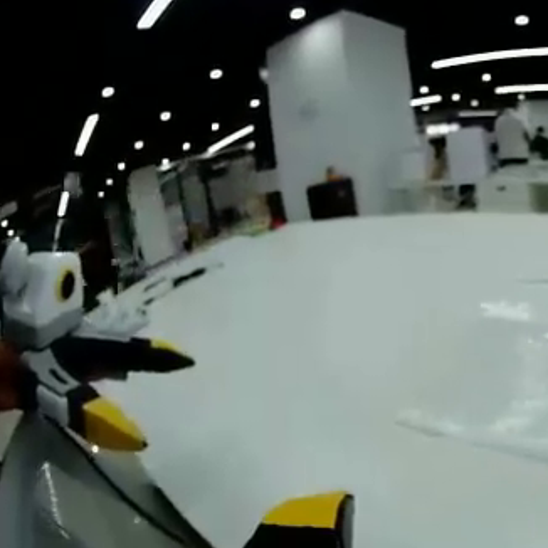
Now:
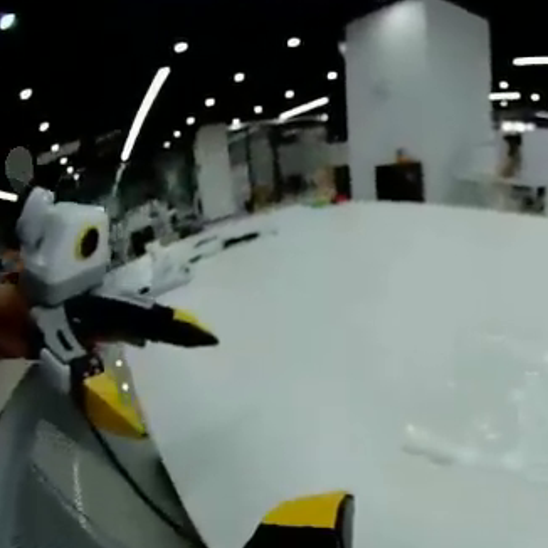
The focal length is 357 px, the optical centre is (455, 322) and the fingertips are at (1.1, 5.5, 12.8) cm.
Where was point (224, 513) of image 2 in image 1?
[225, 517]
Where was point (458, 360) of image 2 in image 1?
[421, 354]
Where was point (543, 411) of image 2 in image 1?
[515, 386]
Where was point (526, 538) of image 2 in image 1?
[519, 512]
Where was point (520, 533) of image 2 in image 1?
[512, 508]
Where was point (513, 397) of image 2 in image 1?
[483, 378]
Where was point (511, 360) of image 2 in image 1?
[477, 343]
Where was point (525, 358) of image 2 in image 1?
[490, 340]
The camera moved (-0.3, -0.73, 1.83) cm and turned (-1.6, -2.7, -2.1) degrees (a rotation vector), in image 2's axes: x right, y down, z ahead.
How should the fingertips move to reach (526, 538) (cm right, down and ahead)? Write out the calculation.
Same point in image 1: (519, 512)
Lens distortion: too large to triangulate
Depth ≈ 19.8 cm
Right of the camera ≈ 4.7 cm
Down from the camera ≈ 14.1 cm
Offset = (right, down, depth) - fingertips = (4.7, 14.1, 19.8) - (1.1, 5.5, 12.8) = (3.6, 8.6, 7.0) cm
Is that point where the fingertips would close? no
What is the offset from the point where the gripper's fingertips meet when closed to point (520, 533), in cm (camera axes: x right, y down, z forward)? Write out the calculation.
Same point in image 1: (512, 508)
Lens distortion: too large to triangulate
Depth ≈ 20.2 cm
Right of the camera ≈ 4.3 cm
Down from the camera ≈ 13.9 cm
Offset = (right, down, depth) - fingertips = (4.3, 13.9, 20.2) - (1.1, 5.5, 12.8) = (3.2, 8.4, 7.4) cm
Is that point where the fingertips would close? no
